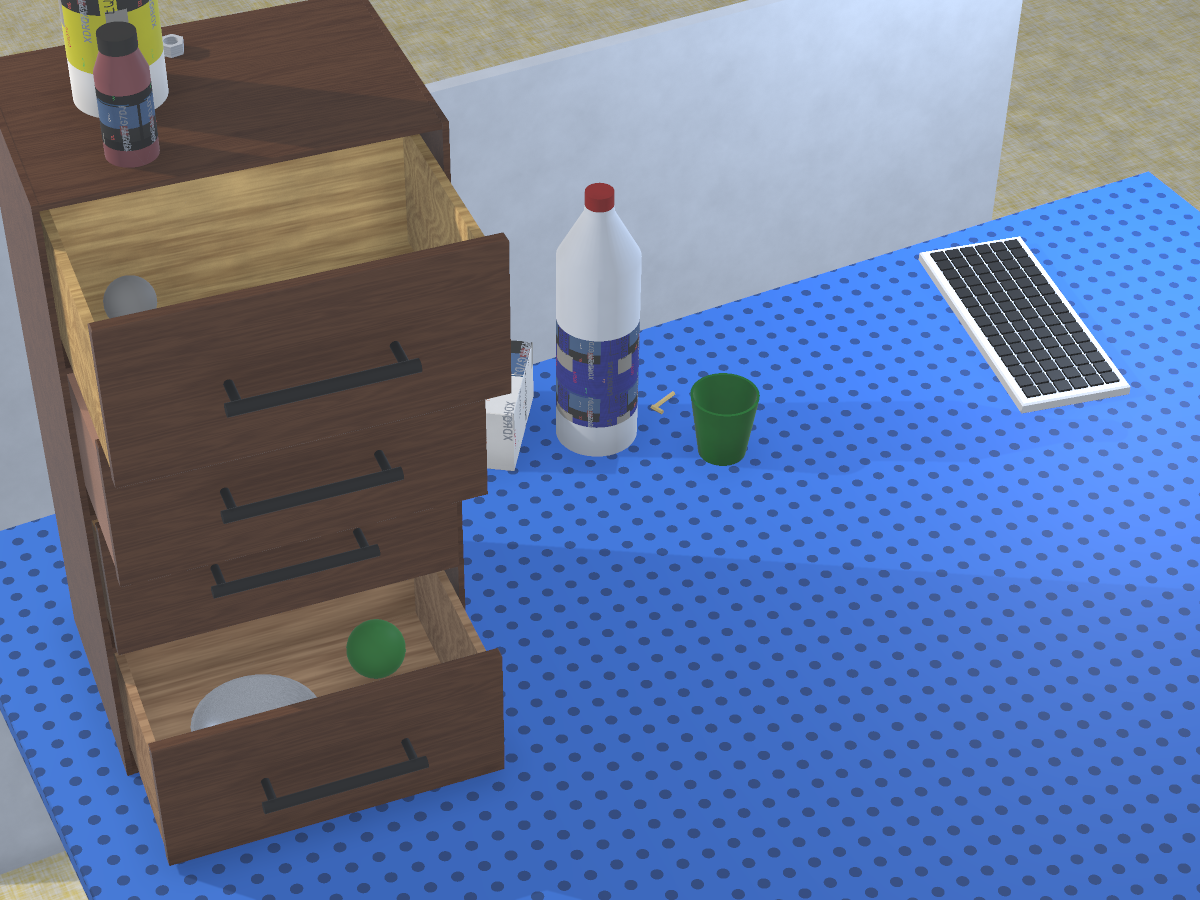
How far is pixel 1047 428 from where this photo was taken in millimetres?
2605

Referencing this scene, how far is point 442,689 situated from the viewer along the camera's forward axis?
82.88 inches

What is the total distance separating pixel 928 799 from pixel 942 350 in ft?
2.24

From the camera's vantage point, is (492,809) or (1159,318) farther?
(1159,318)

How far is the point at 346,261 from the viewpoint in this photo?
201.0cm

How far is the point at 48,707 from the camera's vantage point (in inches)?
89.21

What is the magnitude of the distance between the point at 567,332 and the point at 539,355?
641 mm

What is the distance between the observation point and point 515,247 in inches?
117.33

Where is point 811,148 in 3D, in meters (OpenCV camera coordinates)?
(0.277, -0.395, 3.126)

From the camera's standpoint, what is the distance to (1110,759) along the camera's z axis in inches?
87.82

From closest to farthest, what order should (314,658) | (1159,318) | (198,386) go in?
1. (198,386)
2. (314,658)
3. (1159,318)

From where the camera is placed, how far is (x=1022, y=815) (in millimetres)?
2176

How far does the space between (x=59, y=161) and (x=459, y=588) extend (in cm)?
58.7

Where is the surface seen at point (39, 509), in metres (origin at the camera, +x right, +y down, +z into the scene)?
(-0.672, 0.071, 2.861)

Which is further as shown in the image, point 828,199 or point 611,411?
point 828,199

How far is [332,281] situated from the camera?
1745mm

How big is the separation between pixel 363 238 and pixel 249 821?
52.9 cm

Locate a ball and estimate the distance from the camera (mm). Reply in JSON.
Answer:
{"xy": [128, 296], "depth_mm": 1906}
